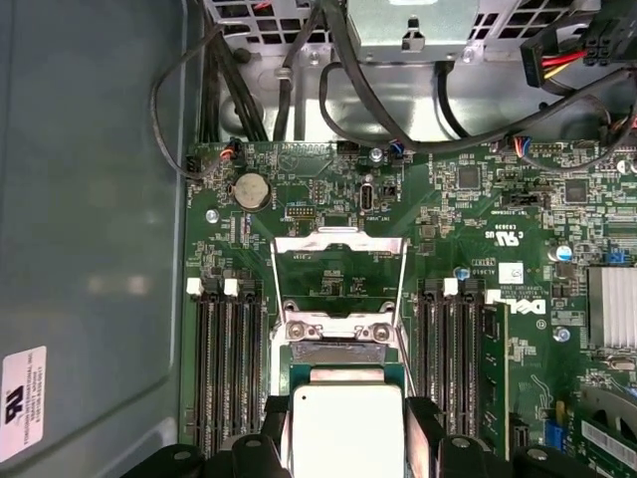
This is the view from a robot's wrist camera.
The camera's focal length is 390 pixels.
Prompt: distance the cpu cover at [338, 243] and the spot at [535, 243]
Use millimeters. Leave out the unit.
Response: 109

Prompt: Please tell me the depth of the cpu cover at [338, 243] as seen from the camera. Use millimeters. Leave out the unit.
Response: 224

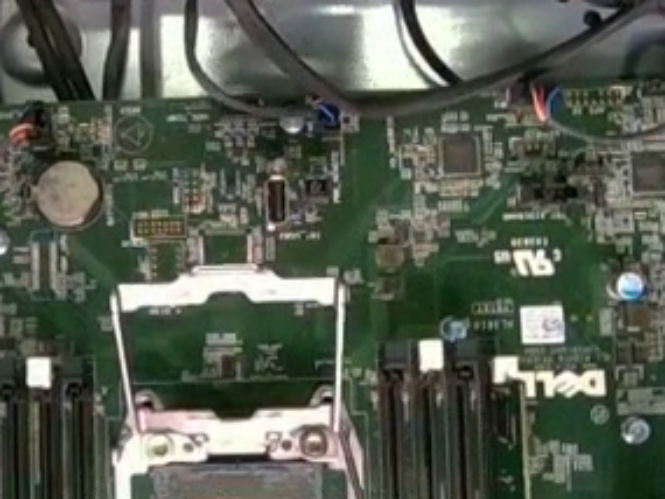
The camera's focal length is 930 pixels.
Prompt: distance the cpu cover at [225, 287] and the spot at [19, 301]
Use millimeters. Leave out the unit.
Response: 65

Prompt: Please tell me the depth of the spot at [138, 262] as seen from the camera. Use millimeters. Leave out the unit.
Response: 285

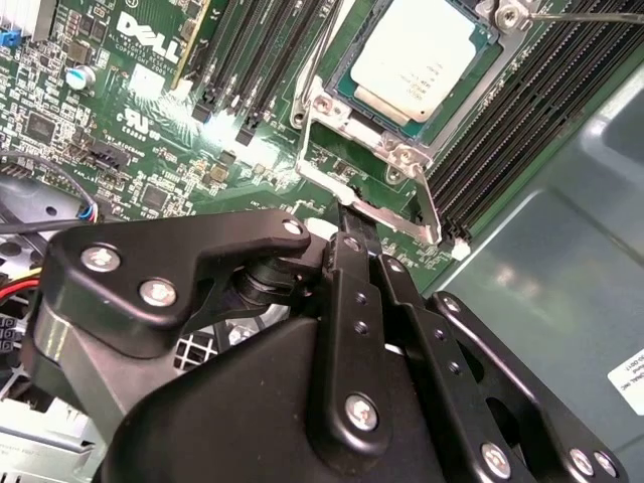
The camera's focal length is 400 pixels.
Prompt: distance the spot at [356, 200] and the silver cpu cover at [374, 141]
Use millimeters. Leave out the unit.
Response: 45

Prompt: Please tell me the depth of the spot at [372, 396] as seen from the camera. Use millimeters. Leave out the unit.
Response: 68

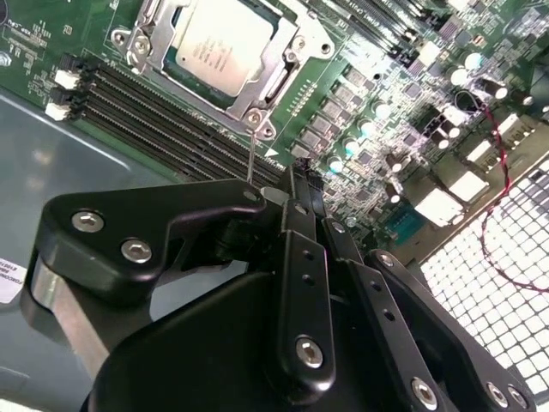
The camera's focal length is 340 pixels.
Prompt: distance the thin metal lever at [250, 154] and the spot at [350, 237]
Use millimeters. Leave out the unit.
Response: 105

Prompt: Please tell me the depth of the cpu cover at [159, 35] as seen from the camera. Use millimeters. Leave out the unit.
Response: 172

